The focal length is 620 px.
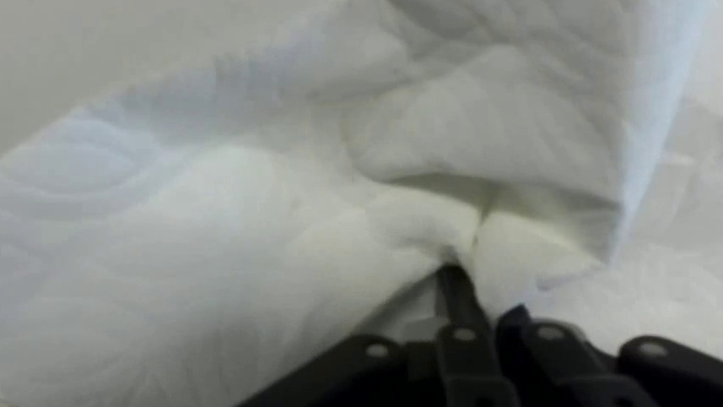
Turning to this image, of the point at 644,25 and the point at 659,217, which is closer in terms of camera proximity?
the point at 644,25

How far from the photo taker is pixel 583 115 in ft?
0.475

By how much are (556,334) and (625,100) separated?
5.6cm

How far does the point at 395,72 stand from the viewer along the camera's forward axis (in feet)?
0.491

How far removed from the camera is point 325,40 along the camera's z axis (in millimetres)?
145

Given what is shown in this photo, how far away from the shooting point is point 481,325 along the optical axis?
5.21 inches

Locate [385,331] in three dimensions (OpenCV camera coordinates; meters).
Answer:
(0.006, 0.034, 0.161)

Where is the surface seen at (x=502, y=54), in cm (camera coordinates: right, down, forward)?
(3.3, -3.4, 14.6)

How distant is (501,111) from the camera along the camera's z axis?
148 mm

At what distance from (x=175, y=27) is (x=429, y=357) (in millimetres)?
100

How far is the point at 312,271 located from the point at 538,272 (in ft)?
0.188

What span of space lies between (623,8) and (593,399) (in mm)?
86

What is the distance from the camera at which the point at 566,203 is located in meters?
0.151

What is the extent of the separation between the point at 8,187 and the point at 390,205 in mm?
94

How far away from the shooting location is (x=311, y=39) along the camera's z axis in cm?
14.5

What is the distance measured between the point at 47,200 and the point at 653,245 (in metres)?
0.159

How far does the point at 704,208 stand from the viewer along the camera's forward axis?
16.9 cm

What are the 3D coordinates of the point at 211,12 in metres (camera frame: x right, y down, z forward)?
(-0.037, -0.047, 0.154)

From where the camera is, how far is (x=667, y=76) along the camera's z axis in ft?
0.470
